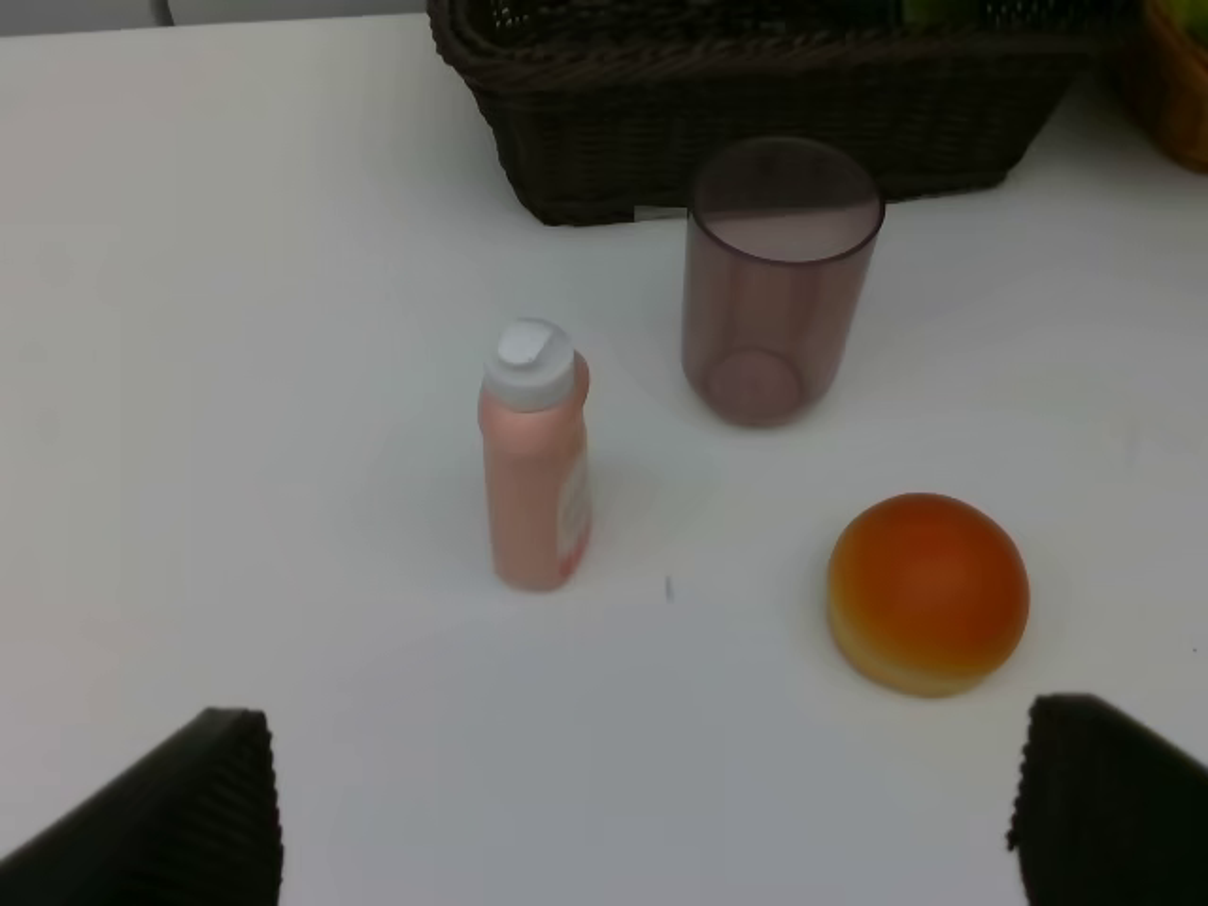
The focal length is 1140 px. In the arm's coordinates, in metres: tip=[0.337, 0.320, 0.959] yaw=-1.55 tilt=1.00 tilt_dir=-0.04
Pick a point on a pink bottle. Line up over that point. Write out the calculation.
Pink bottle: at (536, 463)
Spot straight below the gripper: below the image
Error right in the image ≈ -0.011 m
Error up in the image ≈ 0.153 m
Image right, in the arm's axes = (cos(yaw), sin(yaw)) = (cos(-1.55), sin(-1.55)) = (0.021, -1.000)
Image up, in the arm's axes = (-sin(yaw), cos(yaw)) = (1.000, 0.021)
Move = error right × image right + error up × image up = -0.011 × (0.021, -1.000) + 0.153 × (1.000, 0.021) = (0.153, 0.014) m
New position = tip + move = (0.337, 0.320) + (0.153, 0.014) = (0.490, 0.334) m
Distance to move = √(0.153² + 0.014²) = 0.154 m
Already lined up (within 0.02 m)? 0.154 ≥ 0.02, so no
